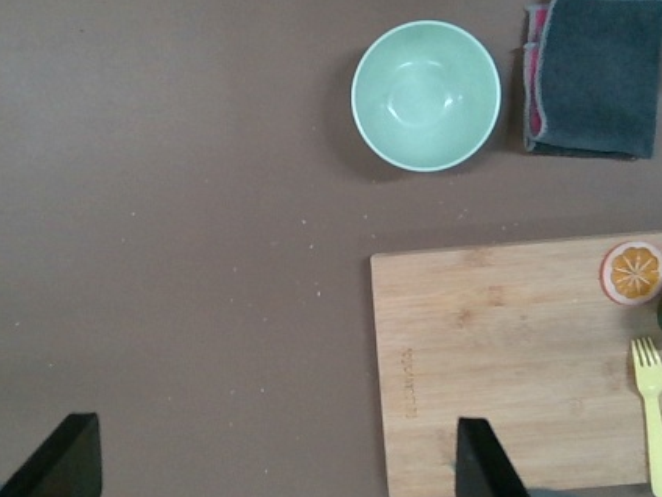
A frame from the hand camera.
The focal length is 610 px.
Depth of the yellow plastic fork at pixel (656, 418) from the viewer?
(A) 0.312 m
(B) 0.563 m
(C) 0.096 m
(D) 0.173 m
B
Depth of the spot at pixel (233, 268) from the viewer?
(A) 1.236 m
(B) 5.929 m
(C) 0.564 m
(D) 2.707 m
C
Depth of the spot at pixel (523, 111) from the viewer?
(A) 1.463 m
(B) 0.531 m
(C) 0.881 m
B
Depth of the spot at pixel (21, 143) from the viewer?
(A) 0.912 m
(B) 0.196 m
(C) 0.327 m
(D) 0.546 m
D
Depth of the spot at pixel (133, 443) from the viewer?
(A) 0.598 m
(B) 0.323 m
A
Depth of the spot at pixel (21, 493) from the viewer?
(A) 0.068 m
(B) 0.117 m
B
